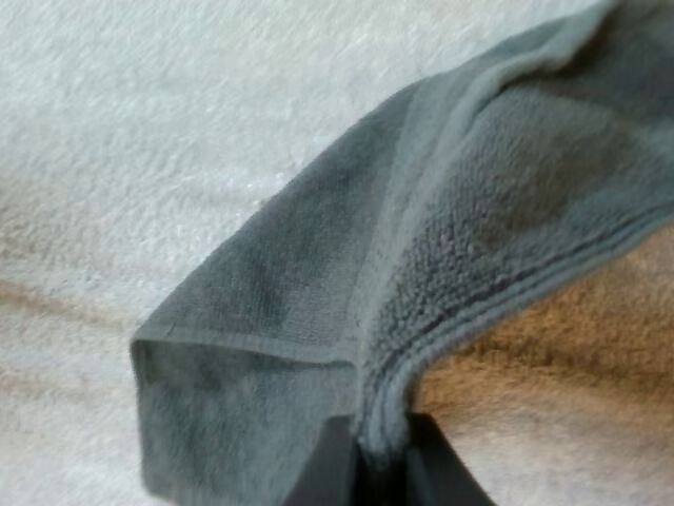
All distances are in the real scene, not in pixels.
(1) How far is the spot at (x=293, y=43) located from the spot at (x=238, y=46)?
Solution: Roughly 0.031 m in a straight line.
(2) How far is the spot at (x=557, y=479) located from the spot at (x=106, y=36)?
Solution: Roughly 0.325 m in a straight line.
(3) How far is the spot at (x=279, y=106) located from the spot at (x=191, y=202)?
Solution: Roughly 0.070 m in a straight line.
(4) Tell me the distance from the camera to the spot at (x=279, y=106).
Solution: The depth is 0.326 m.
(5) How far is the spot at (x=557, y=479) from me, looking through this camera?
Solution: The depth is 0.290 m.
(6) Find the distance between the spot at (x=238, y=46) and the camera.
Solution: About 0.333 m.
